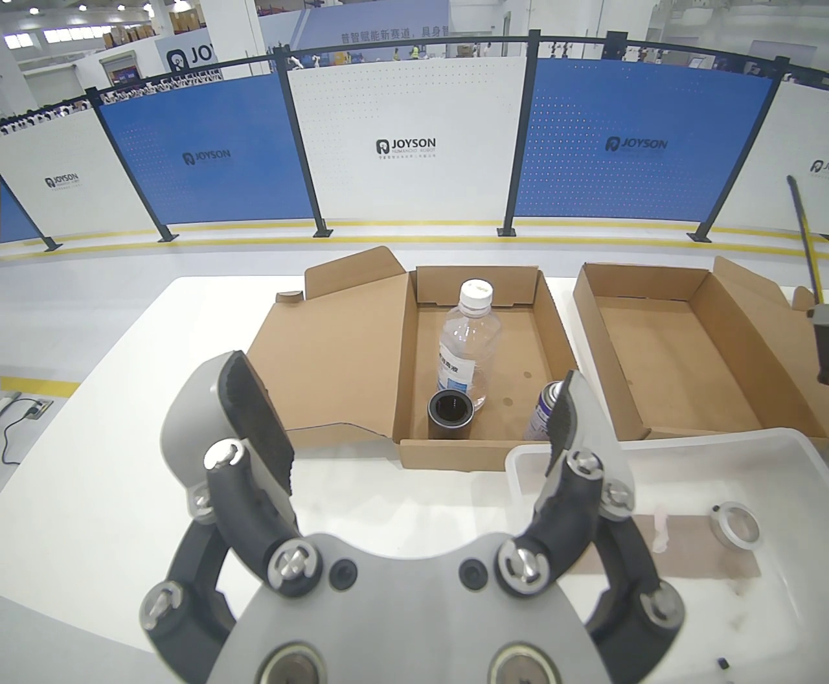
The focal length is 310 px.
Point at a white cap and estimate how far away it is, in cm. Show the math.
Pixel: (476, 293)
Endpoints: (473, 317), (478, 279)
Size in the image = √((478 − 473)² + (317 − 279)²) = 38 px
Actual size ≈ 3.6 cm
Depth = focal length × actual size ÷ size in the image = 310 × 3.6 ÷ 38 = 29.4 cm
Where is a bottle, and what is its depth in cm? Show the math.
Pixel: (470, 333)
Endpoints: (440, 337), (495, 349)
Size in the image = √((495 − 440)² + (349 − 337)²) = 56 px
Actual size ≈ 5.8 cm
Depth = focal length × actual size ÷ size in the image = 310 × 5.8 ÷ 56 = 32.1 cm
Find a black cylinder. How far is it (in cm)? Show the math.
Pixel: (450, 412)
Endpoints: (450, 389), (450, 438)
Size in the image = 438 − 389 = 49 px
Actual size ≈ 5.4 cm
Depth = focal length × actual size ÷ size in the image = 310 × 5.4 ÷ 49 = 34.2 cm
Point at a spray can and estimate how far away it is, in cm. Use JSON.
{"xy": [536, 431], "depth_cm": 34.1}
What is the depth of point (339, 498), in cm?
34.9
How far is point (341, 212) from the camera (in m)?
2.44
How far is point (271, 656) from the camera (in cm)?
5.0
